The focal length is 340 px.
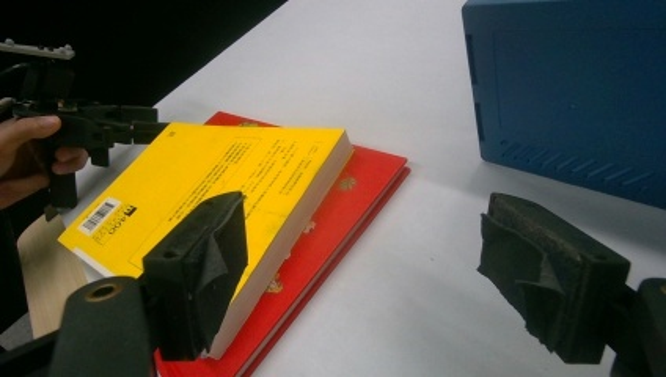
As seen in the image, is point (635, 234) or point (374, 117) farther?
point (374, 117)

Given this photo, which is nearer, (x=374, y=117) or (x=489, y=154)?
(x=489, y=154)

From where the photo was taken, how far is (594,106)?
13.1 centimetres

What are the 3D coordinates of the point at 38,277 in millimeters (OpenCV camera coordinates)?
(-285, 86, 329)

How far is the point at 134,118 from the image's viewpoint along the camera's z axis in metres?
0.416

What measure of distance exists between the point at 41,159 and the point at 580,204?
0.444 m

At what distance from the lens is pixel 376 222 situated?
0.197 metres

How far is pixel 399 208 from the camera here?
0.197 metres

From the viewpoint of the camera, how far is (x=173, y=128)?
34.6 cm

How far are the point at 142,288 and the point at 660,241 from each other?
0.596 ft

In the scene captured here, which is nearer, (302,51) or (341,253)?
(341,253)

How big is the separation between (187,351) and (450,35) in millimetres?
321

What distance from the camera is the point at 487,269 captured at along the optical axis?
91 millimetres

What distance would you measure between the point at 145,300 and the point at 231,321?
0.115 metres

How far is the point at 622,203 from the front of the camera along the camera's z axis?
15.0 centimetres

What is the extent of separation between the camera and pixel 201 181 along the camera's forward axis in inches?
10.07

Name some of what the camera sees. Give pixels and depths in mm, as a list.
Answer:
- yellow book (219, 168): 256 mm
- red book (354, 189): 208 mm

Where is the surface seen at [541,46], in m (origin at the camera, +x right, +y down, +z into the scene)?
(0.079, -0.054, 0.128)
